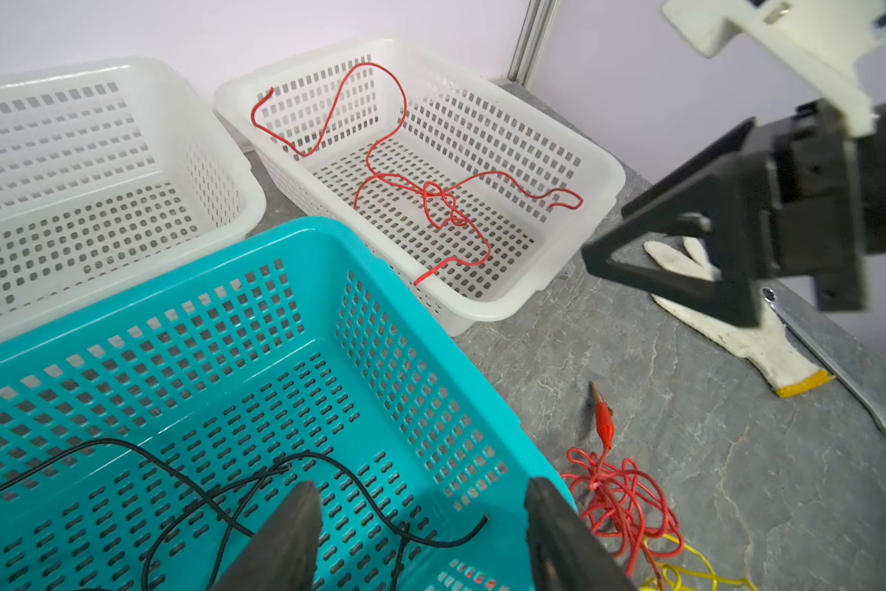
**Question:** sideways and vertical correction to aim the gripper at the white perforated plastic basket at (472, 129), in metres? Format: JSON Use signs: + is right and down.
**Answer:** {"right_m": 0.075, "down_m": -0.058}

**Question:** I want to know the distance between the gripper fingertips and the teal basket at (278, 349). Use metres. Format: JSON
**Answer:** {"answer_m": 0.245}

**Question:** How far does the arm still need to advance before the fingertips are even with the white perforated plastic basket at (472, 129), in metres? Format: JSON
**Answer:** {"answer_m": 0.427}

